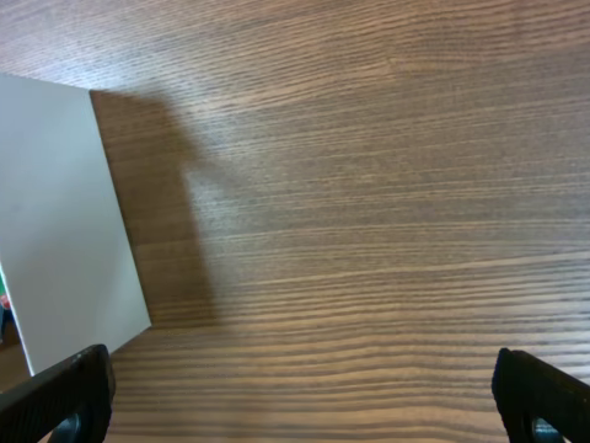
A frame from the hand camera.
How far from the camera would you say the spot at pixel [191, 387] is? 32.4 cm from the camera.
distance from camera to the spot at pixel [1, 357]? It's about 31.7 cm away.
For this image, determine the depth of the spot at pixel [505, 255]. It's about 24.5 cm away.
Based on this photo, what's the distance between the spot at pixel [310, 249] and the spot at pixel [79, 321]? About 15.3 cm, straight-line.
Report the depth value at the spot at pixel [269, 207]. About 28.0 cm from the camera.
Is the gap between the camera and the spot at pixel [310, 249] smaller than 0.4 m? Yes
